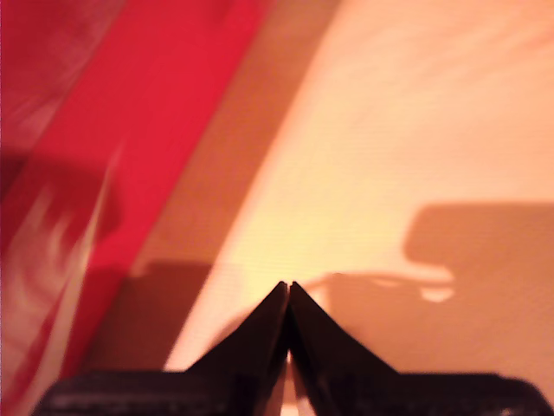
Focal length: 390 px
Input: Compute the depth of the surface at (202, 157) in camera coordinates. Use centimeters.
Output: Roughly 20.7 cm from the viewpoint.
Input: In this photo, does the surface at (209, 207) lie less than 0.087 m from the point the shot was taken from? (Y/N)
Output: N
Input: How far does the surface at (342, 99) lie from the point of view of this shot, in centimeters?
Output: That's 20.3 cm.
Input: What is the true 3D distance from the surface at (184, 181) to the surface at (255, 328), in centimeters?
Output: approx 12.4 cm
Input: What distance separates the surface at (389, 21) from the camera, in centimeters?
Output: Close to 21.0 cm.
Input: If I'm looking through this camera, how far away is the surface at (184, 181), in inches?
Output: Roughly 8.1 in.
